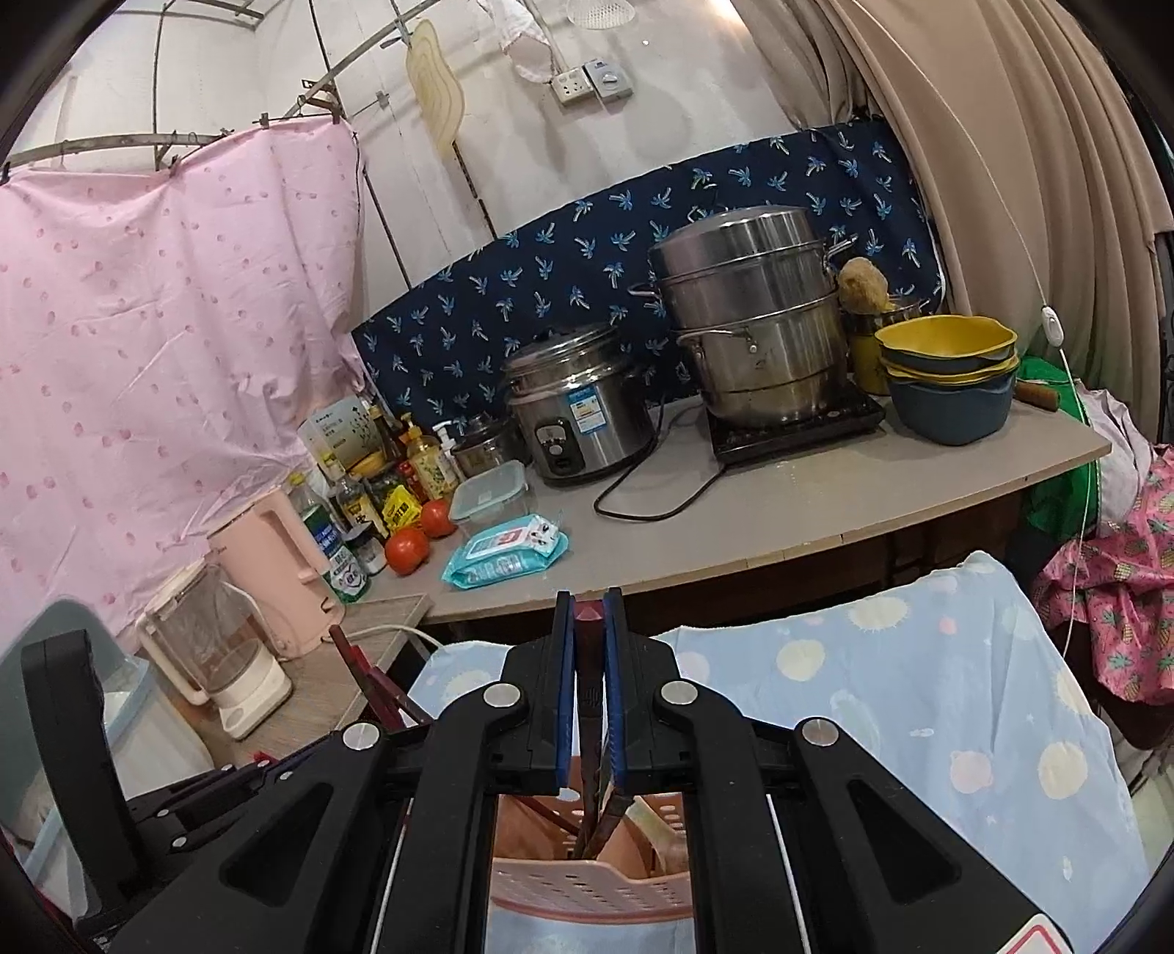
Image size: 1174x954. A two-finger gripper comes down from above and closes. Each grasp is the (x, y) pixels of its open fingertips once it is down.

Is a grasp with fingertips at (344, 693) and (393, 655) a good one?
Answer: Yes

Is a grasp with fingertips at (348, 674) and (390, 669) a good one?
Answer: Yes

